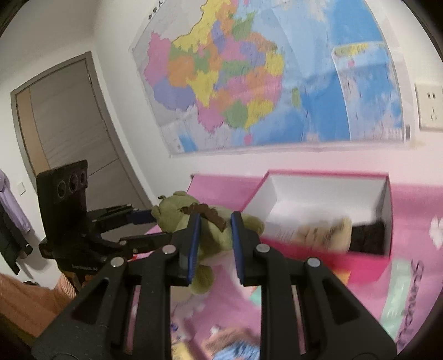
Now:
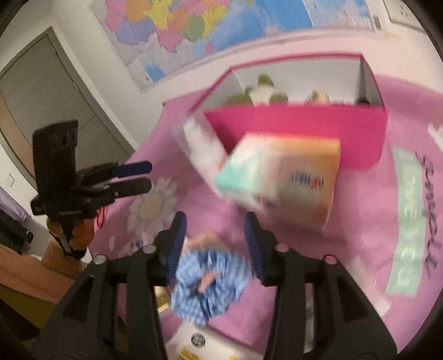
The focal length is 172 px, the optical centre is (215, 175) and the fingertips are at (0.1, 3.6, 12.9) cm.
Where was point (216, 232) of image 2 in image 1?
[243, 328]
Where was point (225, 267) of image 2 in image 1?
[251, 354]
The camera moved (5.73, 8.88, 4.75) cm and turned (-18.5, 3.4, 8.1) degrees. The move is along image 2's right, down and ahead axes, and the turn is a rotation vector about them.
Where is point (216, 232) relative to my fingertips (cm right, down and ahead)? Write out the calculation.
Same point in image 1: (243, 328)
Lens distortion: too large to triangulate
Estimated depth ~ 20.7 cm
Right of the camera ~ 0.2 cm
Down from the camera ~ 7.1 cm
Offset = (right, down, depth) - fingertips = (0.2, 7.1, 20.7) - (0.1, 3.6, 12.9) = (0.1, 3.5, 7.8) cm
Would the fingertips close on that exact spot? no
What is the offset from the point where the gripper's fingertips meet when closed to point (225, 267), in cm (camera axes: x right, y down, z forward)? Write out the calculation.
Same point in image 1: (251, 354)
Lens distortion: too large to triangulate
Estimated depth ~ 14.5 cm
Right of the camera ~ 1.0 cm
Down from the camera ~ 8.7 cm
Offset = (right, down, depth) - fingertips = (1.0, 8.7, 14.5) - (0.1, 3.6, 12.9) = (0.9, 5.1, 1.6) cm
Would the fingertips close on that exact spot? no
